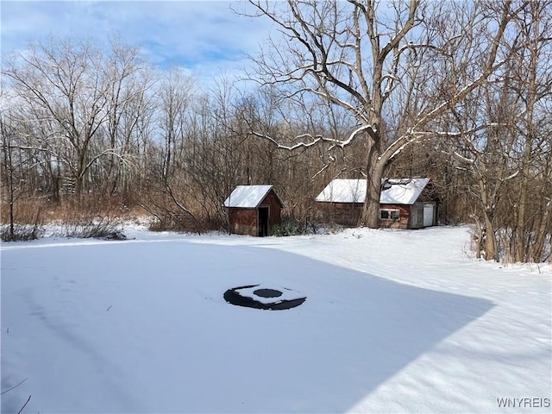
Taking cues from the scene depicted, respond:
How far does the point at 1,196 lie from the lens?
15.2 meters

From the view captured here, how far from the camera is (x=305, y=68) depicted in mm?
16688

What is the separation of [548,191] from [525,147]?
4.09 feet

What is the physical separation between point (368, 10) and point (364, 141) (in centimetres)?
1128

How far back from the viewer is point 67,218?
15930mm

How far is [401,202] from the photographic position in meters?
21.4

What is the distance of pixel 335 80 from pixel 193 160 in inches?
339

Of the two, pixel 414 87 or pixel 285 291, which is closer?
pixel 285 291

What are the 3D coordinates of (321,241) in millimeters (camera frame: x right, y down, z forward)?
(1669, 1287, 12547)

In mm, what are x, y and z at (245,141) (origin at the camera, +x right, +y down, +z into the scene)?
(-1859, -3954, 20672)

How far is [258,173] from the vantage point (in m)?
20.6

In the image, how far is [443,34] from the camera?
12406 mm

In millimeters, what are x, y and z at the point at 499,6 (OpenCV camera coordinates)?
(6147, -5508, 9352)

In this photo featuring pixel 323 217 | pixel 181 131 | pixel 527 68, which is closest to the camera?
pixel 527 68

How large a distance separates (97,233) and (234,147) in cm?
903

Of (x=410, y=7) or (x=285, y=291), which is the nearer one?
(x=285, y=291)

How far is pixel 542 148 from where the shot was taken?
8.66 m

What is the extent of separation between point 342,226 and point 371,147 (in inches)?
203

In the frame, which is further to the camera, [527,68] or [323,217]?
[323,217]

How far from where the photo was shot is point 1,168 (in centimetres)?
1619

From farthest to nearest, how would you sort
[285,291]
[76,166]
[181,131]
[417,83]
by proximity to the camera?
[181,131] > [76,166] > [417,83] > [285,291]

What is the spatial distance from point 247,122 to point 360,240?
10.7m

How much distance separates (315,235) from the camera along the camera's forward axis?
1548cm
